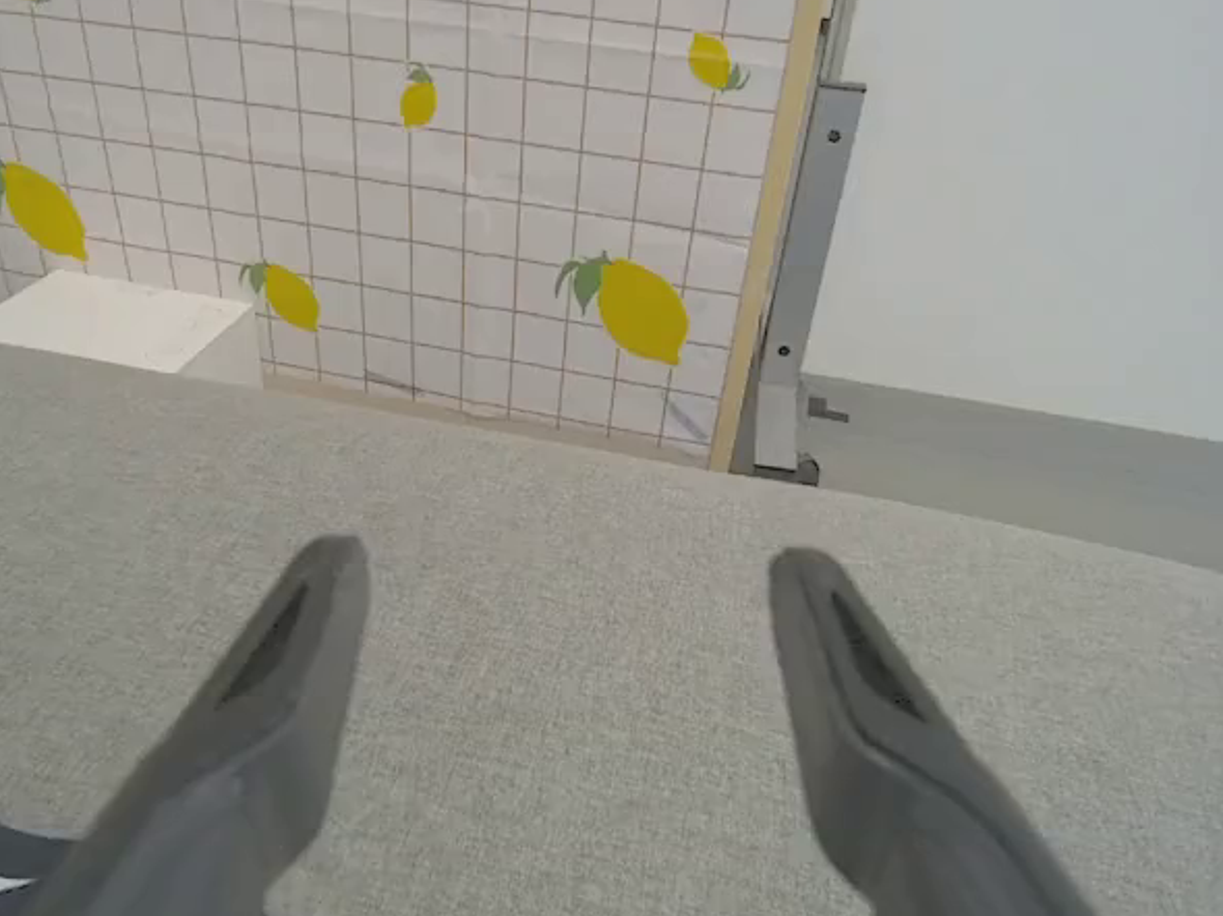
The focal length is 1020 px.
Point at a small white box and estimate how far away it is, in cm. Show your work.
Location: (90, 318)
Endpoints: (5, 301), (256, 346)
Size in pixels = √((256 - 5)² + (346 - 301)²) = 255 px
Physical size ≈ 24.6 cm
Depth = focal length × physical size / size in pixels = 1020 × 24.6 / 255 = 98.4 cm
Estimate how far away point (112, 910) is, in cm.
6.9
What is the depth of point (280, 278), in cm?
97.7
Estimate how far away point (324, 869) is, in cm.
24.5
